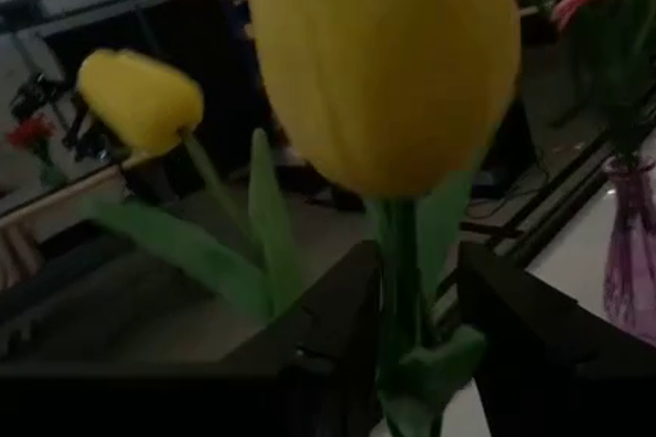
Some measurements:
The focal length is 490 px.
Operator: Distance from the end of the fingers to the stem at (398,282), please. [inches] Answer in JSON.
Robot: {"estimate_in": 0.7}
